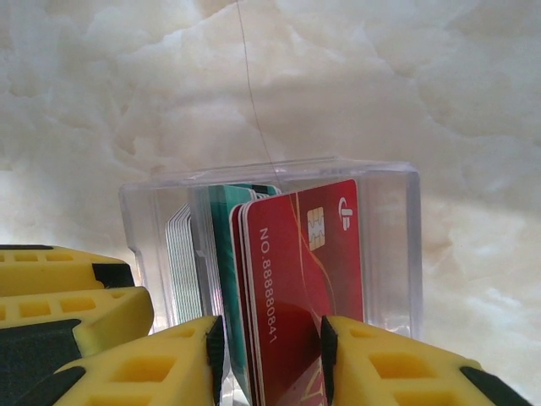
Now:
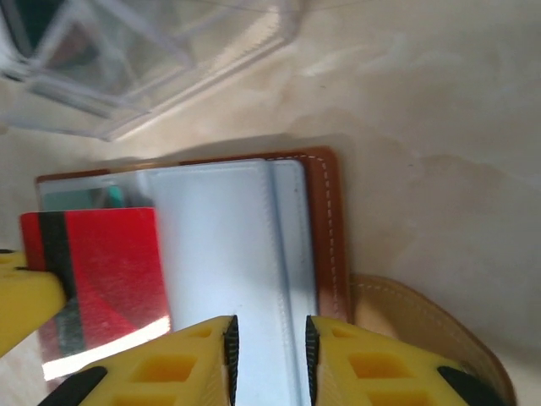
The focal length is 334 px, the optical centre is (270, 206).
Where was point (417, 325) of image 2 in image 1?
out of view
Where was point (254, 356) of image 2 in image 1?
out of view
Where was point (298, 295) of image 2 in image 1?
out of view
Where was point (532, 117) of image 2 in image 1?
out of view
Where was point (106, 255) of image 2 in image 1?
out of view
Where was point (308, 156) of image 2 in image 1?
out of view
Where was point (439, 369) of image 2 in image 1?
on the gripper
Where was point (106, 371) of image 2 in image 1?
on the gripper
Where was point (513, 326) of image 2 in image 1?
out of view
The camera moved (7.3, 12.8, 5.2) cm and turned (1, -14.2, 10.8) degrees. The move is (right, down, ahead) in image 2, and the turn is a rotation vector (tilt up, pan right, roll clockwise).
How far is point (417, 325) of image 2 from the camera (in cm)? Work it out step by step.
Same point in image 1: out of view, so can't triangulate
Estimated depth ≈ 9.2 cm
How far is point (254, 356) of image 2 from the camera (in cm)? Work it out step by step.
Same point in image 1: out of view, so can't triangulate
Estimated depth ≈ 11.7 cm
